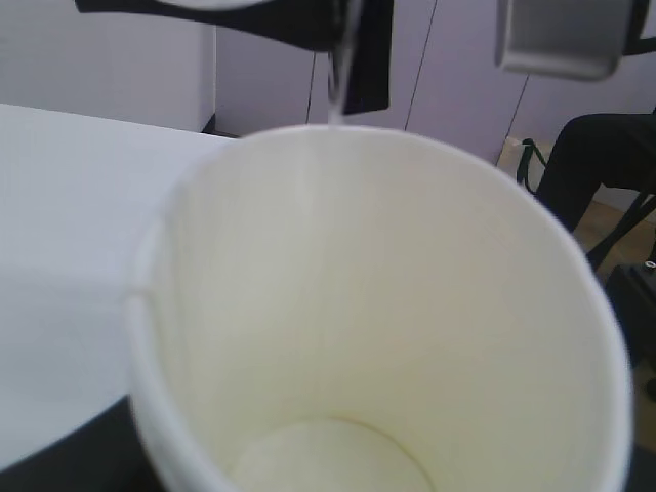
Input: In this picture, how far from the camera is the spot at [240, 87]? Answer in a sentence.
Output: The estimated depth of the spot at [240, 87] from the camera is 1815mm.
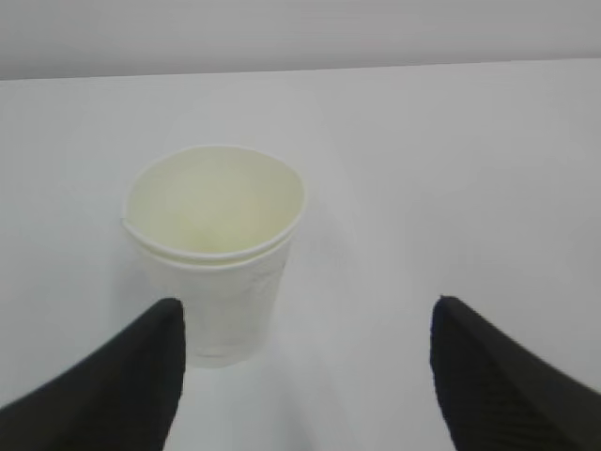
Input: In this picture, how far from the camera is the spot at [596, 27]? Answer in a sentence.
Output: The estimated depth of the spot at [596, 27] from the camera is 598mm.
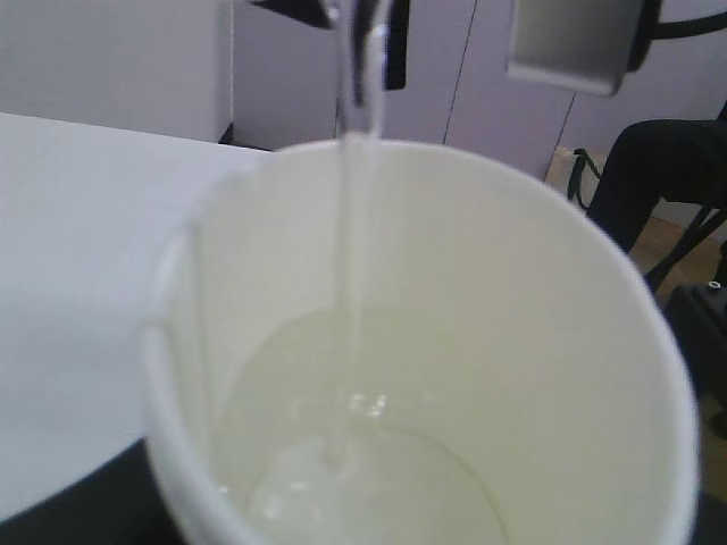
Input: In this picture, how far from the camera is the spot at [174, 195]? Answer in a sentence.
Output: The estimated depth of the spot at [174, 195] from the camera is 372mm.
